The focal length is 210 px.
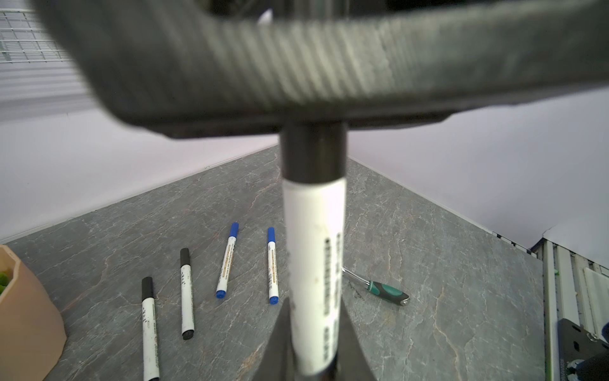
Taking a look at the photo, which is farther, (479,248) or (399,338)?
(479,248)

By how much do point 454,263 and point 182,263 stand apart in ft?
1.628

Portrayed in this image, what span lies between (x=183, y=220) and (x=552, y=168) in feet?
2.563

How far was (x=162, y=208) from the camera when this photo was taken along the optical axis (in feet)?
1.459

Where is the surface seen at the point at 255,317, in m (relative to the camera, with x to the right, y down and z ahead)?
(-0.076, 0.174, 0.307)

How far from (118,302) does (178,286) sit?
0.244 ft

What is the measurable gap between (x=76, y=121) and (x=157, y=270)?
29.2 cm

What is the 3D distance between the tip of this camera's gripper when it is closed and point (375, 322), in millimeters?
283

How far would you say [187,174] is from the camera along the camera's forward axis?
0.539 m

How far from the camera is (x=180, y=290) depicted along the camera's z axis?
12.76 inches

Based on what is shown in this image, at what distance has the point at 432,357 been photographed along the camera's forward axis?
29.3cm

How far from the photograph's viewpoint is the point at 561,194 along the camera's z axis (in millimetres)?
463

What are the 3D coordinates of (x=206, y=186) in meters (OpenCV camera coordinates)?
(-0.243, -0.001, 0.512)

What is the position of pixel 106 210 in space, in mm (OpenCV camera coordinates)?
(-401, 43, 423)

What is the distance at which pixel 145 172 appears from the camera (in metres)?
0.487

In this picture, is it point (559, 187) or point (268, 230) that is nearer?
point (268, 230)

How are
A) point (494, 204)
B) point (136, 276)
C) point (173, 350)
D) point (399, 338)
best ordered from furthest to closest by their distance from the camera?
point (494, 204)
point (136, 276)
point (399, 338)
point (173, 350)

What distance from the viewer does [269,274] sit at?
1.145 feet

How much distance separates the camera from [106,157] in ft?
1.404

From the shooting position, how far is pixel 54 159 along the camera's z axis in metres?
0.378

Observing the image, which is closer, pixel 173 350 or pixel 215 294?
pixel 173 350

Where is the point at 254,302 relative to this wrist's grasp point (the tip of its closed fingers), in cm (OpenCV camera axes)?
(-8.1, 11.0, 22.9)

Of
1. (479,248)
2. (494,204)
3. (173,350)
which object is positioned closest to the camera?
(173,350)

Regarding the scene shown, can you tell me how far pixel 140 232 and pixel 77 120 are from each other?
21.5cm

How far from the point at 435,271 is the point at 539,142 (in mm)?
356

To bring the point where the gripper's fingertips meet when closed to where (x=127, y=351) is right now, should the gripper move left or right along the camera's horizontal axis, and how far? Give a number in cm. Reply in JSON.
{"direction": "left", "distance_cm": 22.2}

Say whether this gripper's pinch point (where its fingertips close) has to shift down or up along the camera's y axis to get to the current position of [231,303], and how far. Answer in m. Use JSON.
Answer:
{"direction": "down", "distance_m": 0.110}
